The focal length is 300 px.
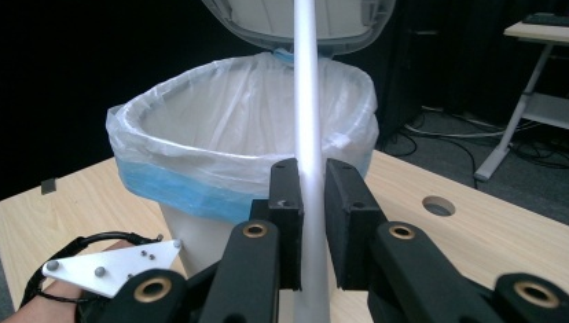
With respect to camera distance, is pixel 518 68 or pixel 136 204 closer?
pixel 136 204

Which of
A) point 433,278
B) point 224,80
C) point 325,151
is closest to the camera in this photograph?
point 433,278

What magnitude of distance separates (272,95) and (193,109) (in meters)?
0.092

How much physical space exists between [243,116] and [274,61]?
0.071 meters

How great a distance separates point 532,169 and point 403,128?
73.2 centimetres

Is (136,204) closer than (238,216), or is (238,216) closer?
(238,216)

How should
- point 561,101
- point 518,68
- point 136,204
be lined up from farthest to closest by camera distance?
point 518,68 → point 561,101 → point 136,204

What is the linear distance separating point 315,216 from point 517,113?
2.003 meters

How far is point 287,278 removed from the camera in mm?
76

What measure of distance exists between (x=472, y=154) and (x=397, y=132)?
445mm

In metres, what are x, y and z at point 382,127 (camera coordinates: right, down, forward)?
(0.557, -0.195, 1.698)

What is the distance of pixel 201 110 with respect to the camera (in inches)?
12.44

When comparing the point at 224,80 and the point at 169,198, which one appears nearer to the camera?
the point at 169,198

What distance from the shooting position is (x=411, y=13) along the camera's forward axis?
1378 mm

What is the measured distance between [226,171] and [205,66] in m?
0.185

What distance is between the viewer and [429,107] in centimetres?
224.5

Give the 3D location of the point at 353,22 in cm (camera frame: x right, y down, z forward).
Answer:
(6.5, -12.9, 27.7)

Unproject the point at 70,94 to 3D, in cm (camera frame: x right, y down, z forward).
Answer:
(-60.9, -19.2, 83.9)

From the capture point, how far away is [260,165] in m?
0.168

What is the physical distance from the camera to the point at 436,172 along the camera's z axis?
1.659 meters

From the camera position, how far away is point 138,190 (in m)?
0.211

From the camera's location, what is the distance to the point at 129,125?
199 mm

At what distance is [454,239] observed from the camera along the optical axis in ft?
1.384
